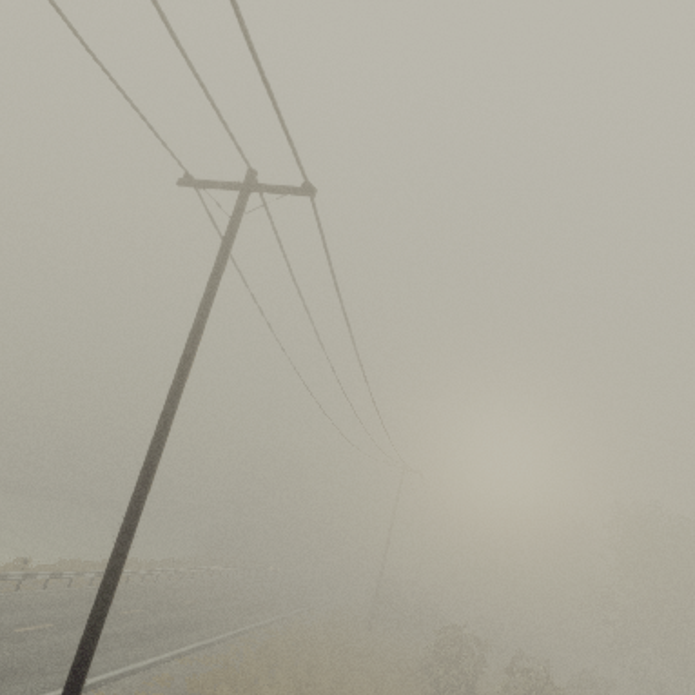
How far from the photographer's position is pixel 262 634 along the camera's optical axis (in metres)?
34.1

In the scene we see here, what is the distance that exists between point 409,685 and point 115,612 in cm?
1512

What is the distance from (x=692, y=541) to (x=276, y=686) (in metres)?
32.5

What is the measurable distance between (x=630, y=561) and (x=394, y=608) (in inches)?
703

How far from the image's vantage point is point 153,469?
9407 mm

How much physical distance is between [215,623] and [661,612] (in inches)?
1156

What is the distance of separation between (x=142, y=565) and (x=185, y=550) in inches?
918

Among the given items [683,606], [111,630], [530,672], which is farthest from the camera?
[683,606]

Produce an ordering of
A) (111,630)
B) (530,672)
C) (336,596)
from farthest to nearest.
1. (336,596)
2. (530,672)
3. (111,630)

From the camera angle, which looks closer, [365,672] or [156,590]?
[365,672]

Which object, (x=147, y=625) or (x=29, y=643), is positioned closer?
(x=29, y=643)

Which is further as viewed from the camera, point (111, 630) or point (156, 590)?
point (156, 590)

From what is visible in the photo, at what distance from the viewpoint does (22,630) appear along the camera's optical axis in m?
20.0

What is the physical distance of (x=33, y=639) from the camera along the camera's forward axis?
770 inches

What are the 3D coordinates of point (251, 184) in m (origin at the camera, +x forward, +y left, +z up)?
(10.70, 1.93, 3.18)

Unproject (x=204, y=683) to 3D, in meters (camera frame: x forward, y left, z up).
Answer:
(21.72, 5.36, -11.64)
